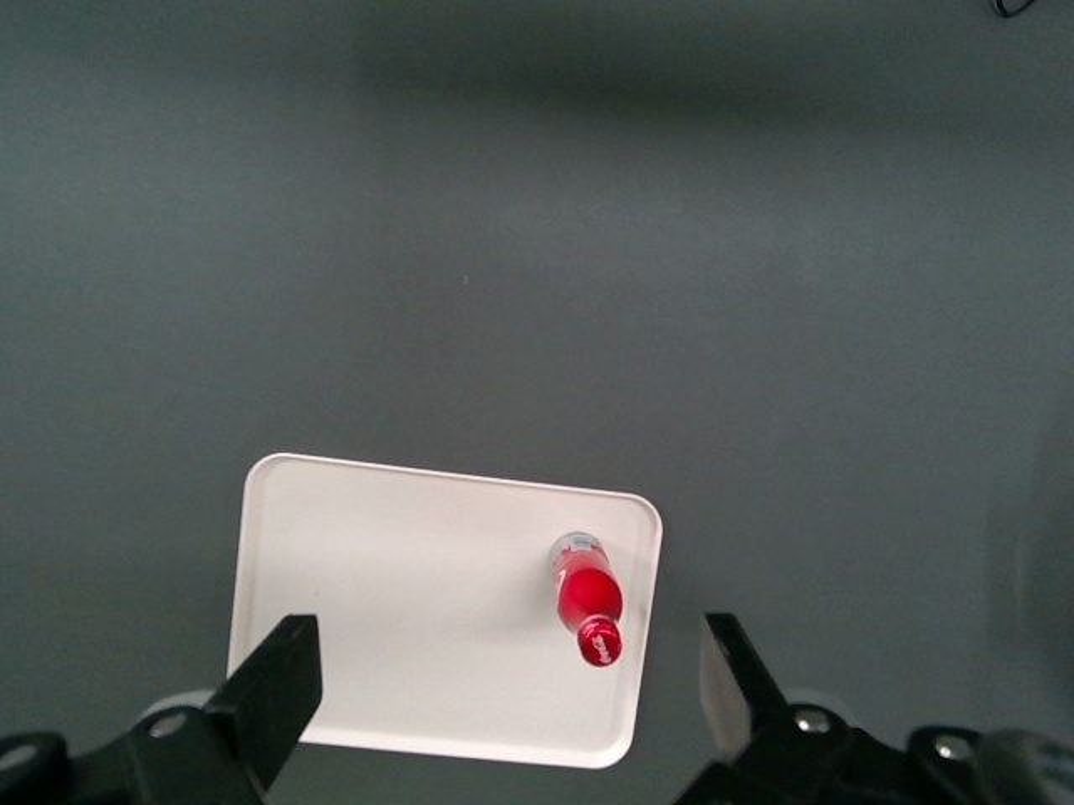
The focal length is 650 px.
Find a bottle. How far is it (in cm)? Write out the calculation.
Position in the image: (588, 591)
Endpoints: (558, 603), (621, 594)
Span in the image = sqrt((621 - 558)^2 + (603 - 594)^2) = 64 px
Actual span ≈ 4.5 cm
Depth = focal length * actual span / span in the image = 650 * 4.5 / 64 = 45.7 cm
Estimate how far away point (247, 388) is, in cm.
57.4
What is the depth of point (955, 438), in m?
0.612
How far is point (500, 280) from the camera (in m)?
0.581
